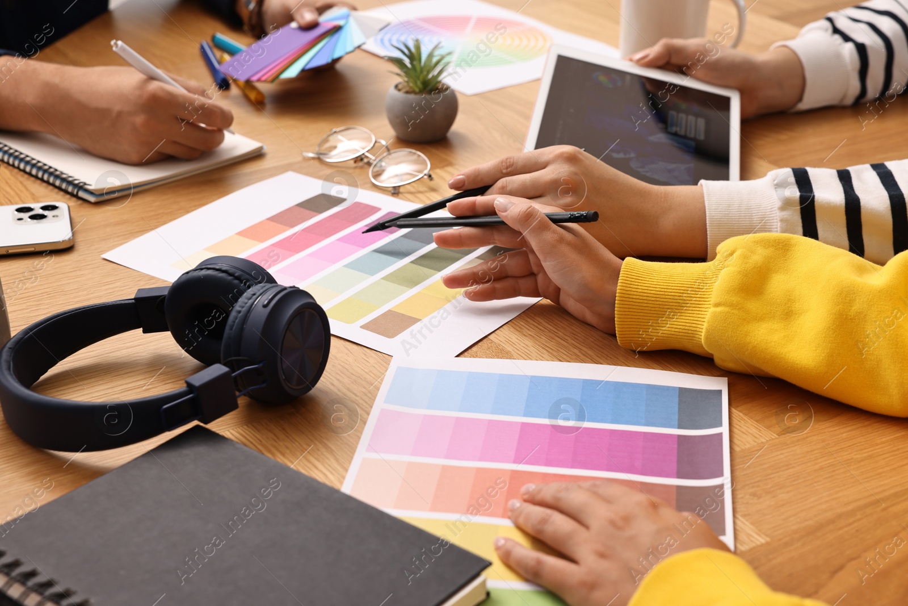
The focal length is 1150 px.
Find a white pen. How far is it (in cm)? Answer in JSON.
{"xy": [144, 65], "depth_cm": 94.7}
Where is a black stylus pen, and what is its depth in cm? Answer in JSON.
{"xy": [495, 220], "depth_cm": 80.2}
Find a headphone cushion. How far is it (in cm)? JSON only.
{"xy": [270, 340], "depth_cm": 67.0}
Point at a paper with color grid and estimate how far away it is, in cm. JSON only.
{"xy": [336, 263], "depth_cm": 82.5}
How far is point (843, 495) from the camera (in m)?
0.650
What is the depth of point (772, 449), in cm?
67.5
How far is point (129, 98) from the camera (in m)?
0.938
